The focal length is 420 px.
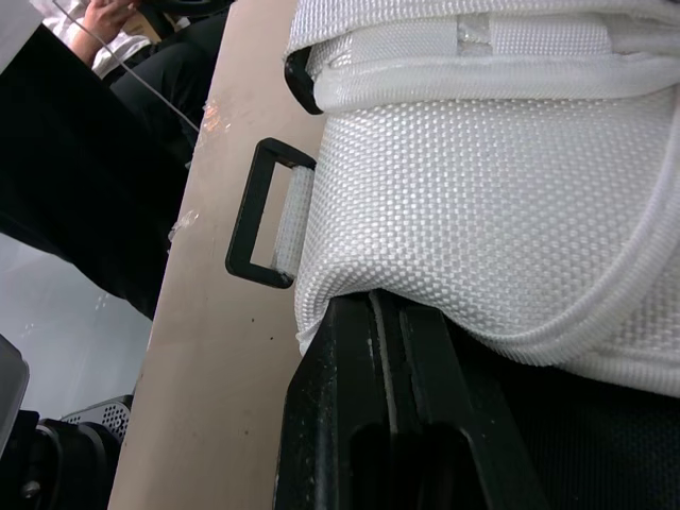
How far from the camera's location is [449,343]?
0.062 metres

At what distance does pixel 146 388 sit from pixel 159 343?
0.064ft

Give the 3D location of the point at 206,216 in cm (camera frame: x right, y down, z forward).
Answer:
(-6.9, -1.7, 21.8)

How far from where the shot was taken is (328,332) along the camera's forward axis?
66 mm

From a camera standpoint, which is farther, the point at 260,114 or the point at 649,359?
the point at 260,114

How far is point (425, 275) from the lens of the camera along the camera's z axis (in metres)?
0.068

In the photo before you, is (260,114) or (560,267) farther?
(260,114)

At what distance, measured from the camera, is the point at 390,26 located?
82 millimetres

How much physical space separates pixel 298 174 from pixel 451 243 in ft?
0.211

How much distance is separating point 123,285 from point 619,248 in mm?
913

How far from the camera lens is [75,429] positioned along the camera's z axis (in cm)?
25.9

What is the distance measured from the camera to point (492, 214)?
0.070 m

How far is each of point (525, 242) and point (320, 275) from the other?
0.035 m

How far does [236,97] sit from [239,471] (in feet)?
0.707

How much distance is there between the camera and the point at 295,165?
0.405ft

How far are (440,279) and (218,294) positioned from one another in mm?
136

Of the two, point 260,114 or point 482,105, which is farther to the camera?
point 260,114

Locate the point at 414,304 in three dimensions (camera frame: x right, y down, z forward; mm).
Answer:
(13, 9, 71)

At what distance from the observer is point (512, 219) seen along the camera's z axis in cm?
6.9

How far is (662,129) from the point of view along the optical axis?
7.5 cm

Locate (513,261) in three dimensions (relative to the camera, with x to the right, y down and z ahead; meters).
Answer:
(0.028, 0.002, 0.067)
